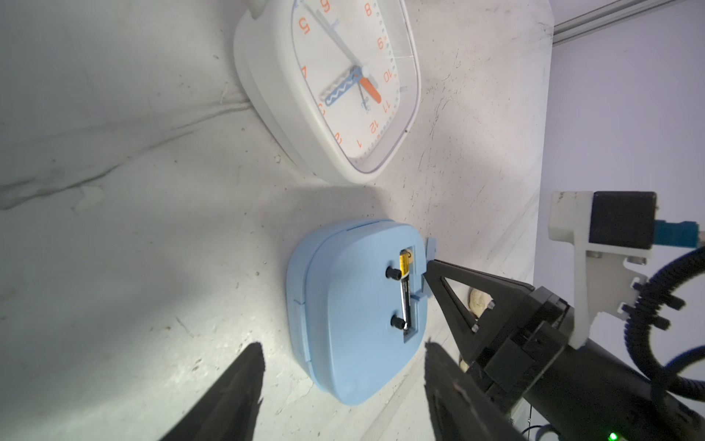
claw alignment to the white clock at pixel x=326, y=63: Left 9 millimetres, then up 96 millimetres.
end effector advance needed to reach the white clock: 68 millimetres.
